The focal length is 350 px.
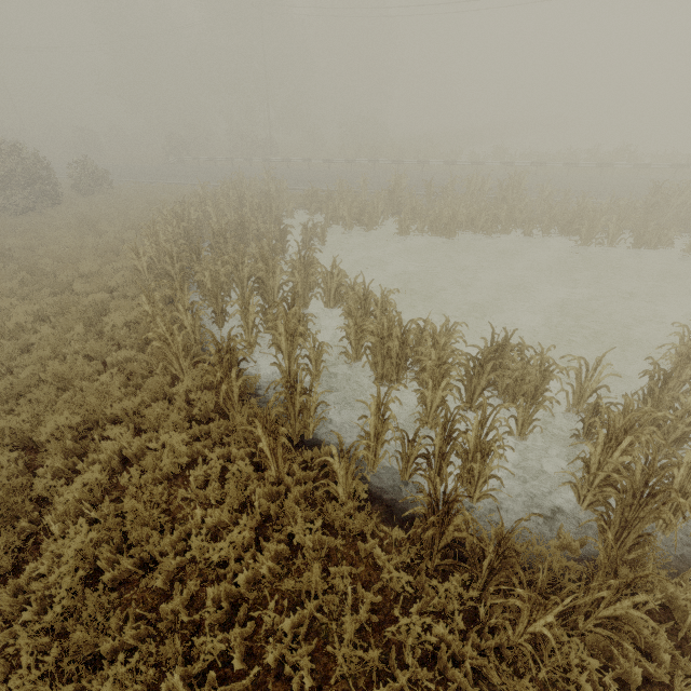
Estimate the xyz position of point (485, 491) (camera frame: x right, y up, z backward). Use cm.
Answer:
(205, -215, -507)

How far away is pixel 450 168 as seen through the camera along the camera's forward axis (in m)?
28.0

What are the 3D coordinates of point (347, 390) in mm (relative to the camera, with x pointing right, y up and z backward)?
(37, -1014, -7816)

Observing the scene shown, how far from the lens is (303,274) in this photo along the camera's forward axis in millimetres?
10375

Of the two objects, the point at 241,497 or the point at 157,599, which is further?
the point at 241,497

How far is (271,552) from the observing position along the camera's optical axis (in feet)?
14.8

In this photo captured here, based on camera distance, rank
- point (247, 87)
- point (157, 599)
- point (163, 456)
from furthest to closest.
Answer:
point (247, 87) → point (163, 456) → point (157, 599)

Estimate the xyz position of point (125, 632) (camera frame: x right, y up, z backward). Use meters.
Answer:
(-2.43, -3.17, -3.82)

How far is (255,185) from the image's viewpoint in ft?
67.7

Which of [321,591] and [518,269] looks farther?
[518,269]

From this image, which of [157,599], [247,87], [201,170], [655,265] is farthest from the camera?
[247,87]

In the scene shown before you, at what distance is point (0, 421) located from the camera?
6121 millimetres

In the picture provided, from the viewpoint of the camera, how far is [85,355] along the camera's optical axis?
8672mm

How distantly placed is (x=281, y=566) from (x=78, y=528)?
9.19ft

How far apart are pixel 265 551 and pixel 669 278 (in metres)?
16.0

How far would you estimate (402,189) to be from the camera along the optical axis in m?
18.2

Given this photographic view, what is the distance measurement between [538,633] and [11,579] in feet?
20.3

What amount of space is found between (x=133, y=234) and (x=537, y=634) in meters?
18.4

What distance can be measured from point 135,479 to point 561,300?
12.7 m

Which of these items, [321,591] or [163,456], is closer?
[321,591]
